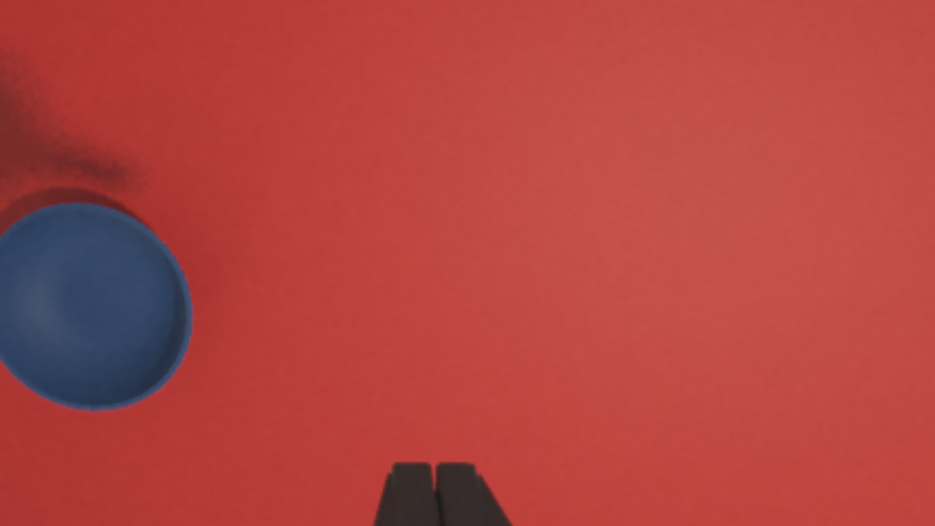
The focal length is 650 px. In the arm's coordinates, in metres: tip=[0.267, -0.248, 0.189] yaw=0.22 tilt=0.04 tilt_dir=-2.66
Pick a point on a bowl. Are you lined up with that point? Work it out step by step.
Bowl: pixel (86, 307)
Going straight down, the gripper lands at: (413, 235)
Offset right in the image ≈ -0.173 m
Offset up in the image ≈ -0.040 m
Image right, in the arm's axes = (cos(yaw), sin(yaw)) = (cos(0.22), sin(0.22)) = (0.976, 0.218)
Image up, in the arm's axes = (-sin(yaw), cos(yaw)) = (-0.218, 0.976)
Move = offset right × image right + offset up × image up = -0.173 × (0.976, 0.218) + (-0.040) × (-0.218, 0.976) = (-0.160, -0.077) m
Target = tip + move = (0.267, -0.248) + (-0.160, -0.077) = (0.107, -0.325) m
Distance to move = √((-0.160)² + (-0.077)²) = 0.178 m
Lined up (within 0.02 m)? 0.178 ≥ 0.02, so no
